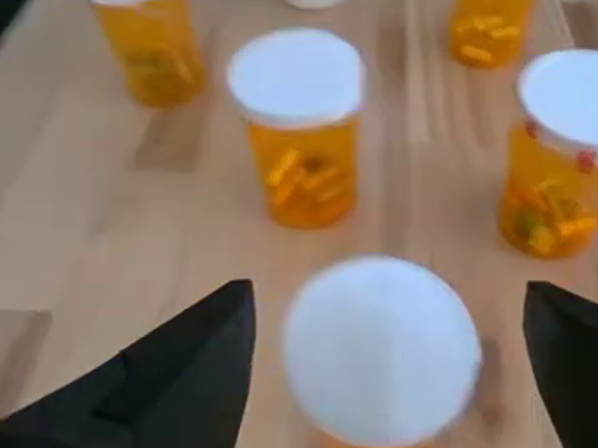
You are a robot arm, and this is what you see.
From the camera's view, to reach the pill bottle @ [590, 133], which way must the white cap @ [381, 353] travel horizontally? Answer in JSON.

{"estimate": "right"}

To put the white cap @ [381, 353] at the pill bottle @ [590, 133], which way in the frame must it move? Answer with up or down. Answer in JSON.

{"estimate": "up"}

